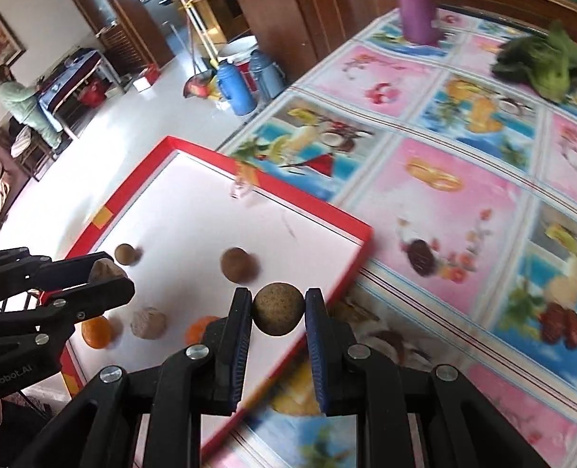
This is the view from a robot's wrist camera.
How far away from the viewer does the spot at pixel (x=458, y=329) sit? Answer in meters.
Around 0.165 m.
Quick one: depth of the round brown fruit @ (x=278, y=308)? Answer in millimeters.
110 mm from the camera.
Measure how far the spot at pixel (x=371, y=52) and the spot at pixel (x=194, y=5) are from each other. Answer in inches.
I get 73.0 in.
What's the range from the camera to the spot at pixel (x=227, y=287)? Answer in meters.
Looks like 0.218 m.
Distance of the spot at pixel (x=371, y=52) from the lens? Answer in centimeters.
The spot at pixel (x=371, y=52) sits about 34.9 cm away.
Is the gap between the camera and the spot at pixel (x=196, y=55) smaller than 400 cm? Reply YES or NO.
YES.
